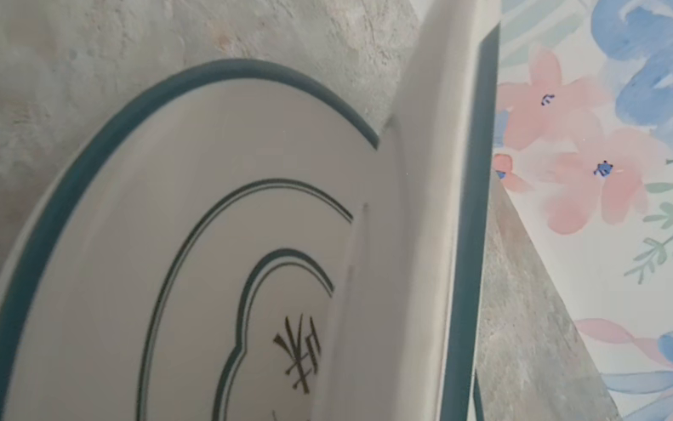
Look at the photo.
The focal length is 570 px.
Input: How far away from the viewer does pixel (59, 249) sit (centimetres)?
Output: ~9.8 cm.
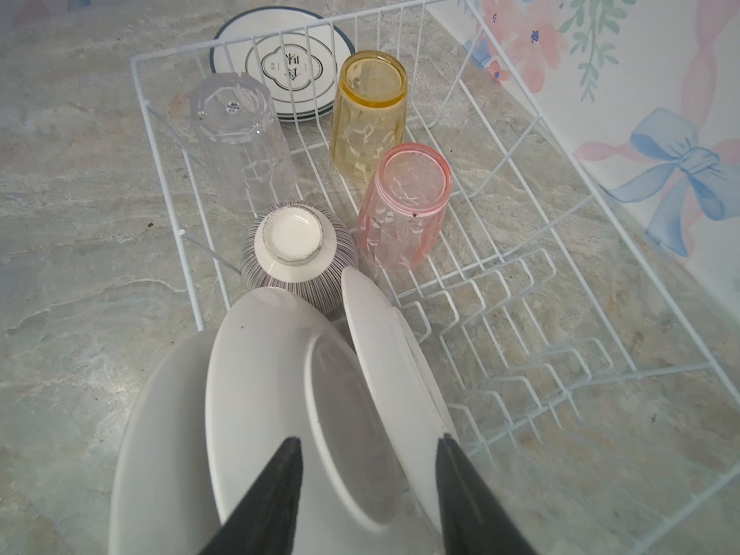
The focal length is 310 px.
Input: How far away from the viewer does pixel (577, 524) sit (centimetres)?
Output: ~28.7 cm.
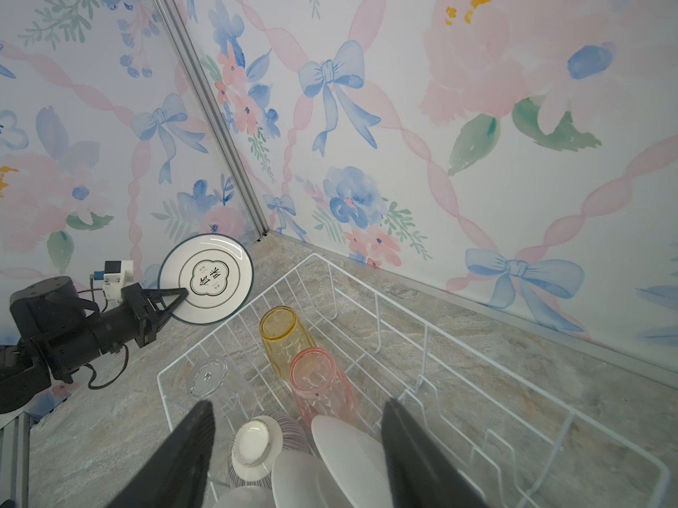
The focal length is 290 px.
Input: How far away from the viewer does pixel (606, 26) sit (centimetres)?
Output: ~29.1 cm.
